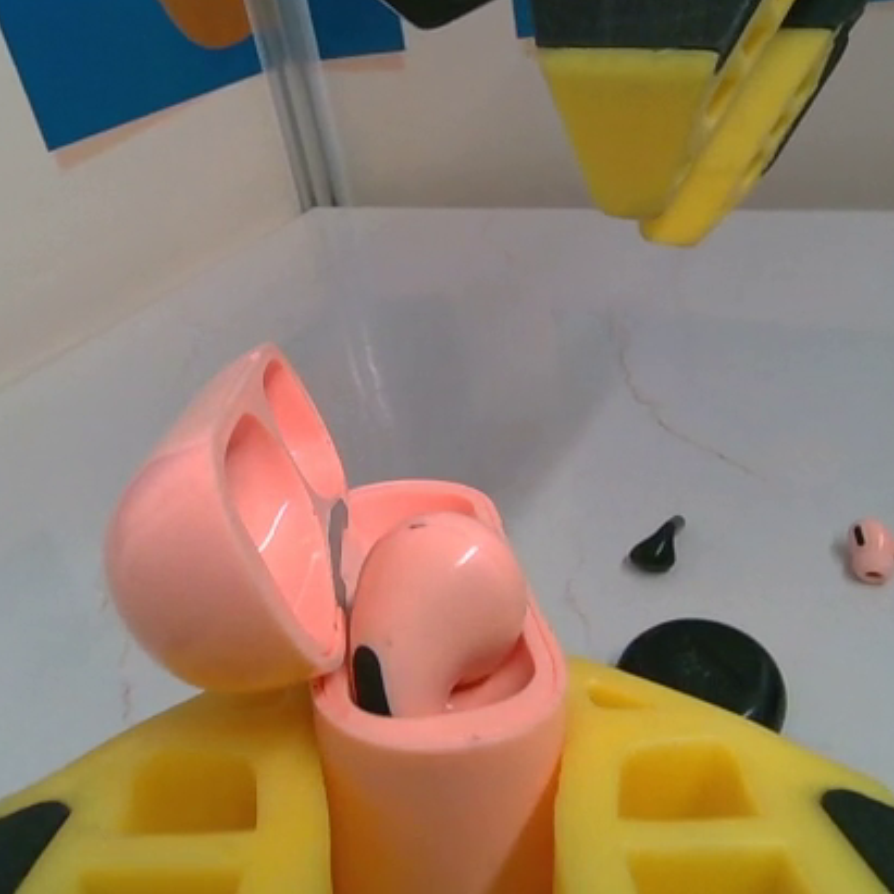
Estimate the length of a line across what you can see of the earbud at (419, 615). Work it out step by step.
Actual span ≈ 1.4 cm
Endpoints: (351, 615), (525, 615)
Span in the image = 525 - 351 = 174 px
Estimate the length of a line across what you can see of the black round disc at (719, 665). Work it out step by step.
Actual span ≈ 4.3 cm
Endpoints: (643, 635), (785, 691)
Span in the image = √((785 - 643)² + (691 - 635)²) = 153 px
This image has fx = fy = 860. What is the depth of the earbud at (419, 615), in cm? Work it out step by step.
Depth = focal length · actual span / span in the image = 860 · 1.4 / 174 = 6.9 cm
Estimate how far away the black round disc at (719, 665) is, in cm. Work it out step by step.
Depth = focal length · actual span / span in the image = 860 · 4.3 / 153 = 24.2 cm
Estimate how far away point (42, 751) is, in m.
0.294
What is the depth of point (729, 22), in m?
0.152
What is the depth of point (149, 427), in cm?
49.2
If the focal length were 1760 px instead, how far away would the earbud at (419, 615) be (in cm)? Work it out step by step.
Depth = focal length · actual span / span in the image = 1760 · 1.4 / 174 = 14.2 cm
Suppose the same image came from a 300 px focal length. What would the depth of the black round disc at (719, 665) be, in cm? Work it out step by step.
Depth = focal length · actual span / span in the image = 300 · 4.3 / 153 = 8.4 cm
